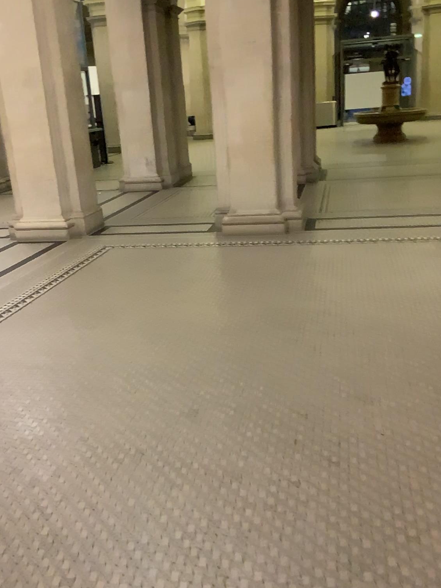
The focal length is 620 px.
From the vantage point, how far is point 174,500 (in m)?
2.46

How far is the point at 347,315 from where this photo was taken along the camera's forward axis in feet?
14.2

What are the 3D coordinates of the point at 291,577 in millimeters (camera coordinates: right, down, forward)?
(232, 927, 2054)

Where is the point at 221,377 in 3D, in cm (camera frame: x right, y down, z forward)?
(0, 47, 353)

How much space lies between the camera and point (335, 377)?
11.3 ft

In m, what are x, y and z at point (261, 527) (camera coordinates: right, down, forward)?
(0.15, 0.85, 2.30)

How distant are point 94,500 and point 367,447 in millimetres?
1187

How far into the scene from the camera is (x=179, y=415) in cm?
312

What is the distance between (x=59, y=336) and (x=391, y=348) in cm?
221

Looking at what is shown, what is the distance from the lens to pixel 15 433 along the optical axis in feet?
10.0

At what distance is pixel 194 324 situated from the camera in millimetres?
4343

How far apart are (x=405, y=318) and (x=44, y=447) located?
2.50 metres

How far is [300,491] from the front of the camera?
2.48 metres

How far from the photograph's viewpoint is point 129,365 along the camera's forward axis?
12.3ft

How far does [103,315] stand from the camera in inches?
183
